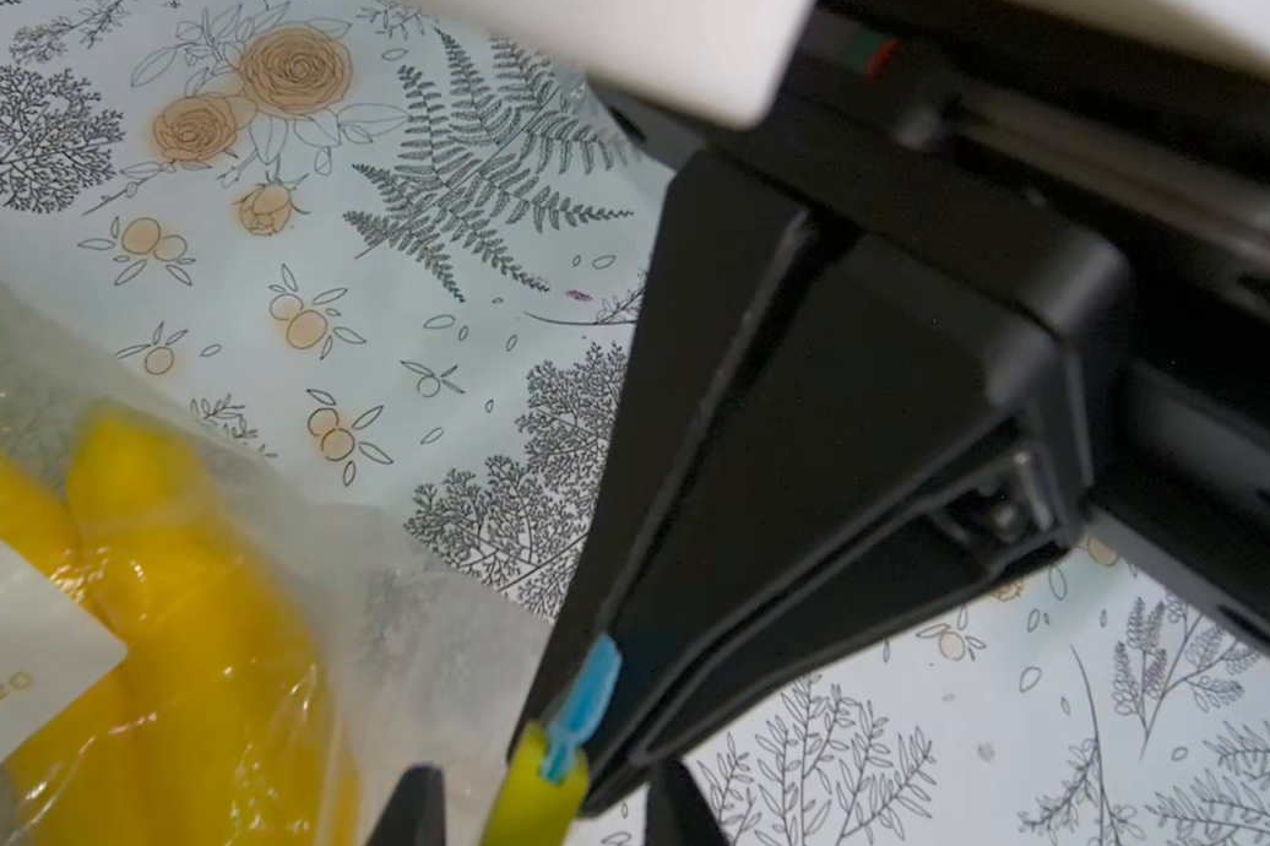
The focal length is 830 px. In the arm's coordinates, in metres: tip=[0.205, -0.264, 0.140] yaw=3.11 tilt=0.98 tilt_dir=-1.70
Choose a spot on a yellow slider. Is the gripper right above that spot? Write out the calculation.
Yellow slider: pixel (535, 813)
Where the gripper would land: (533, 800)
Error right in the image: about 0.000 m
Error up in the image: about -0.001 m
Image right, in the arm's axes = (cos(yaw), sin(yaw)) = (cos(3.11), sin(3.11)) = (-1.000, 0.032)
Image up, in the arm's axes = (-sin(yaw), cos(yaw)) = (-0.032, -1.000)
Move = error right * image right + error up * image up = 0.000 * (-1.000, 0.032) + (-0.001) * (-0.032, -1.000) = (0.000, 0.001) m
Target = tip + move = (0.205, -0.264) + (0.000, 0.001) = (0.205, -0.263) m
Distance to move = sqrt(0.000^2 + 0.001^2) = 0.001 m
Lined up (within 0.02 m)? 0.001 < 0.02, so yes
